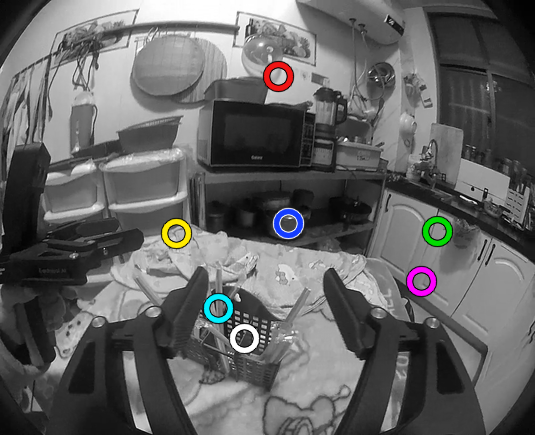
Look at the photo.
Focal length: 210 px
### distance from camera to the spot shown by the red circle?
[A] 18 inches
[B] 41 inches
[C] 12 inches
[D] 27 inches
[B]

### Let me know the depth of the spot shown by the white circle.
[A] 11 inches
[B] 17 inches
[A]

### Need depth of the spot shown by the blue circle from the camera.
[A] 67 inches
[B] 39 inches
[B]

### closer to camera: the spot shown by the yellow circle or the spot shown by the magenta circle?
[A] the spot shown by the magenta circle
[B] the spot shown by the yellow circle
[B]

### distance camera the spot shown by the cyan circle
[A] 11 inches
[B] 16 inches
[A]

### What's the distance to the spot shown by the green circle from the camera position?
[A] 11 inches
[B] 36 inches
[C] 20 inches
[B]

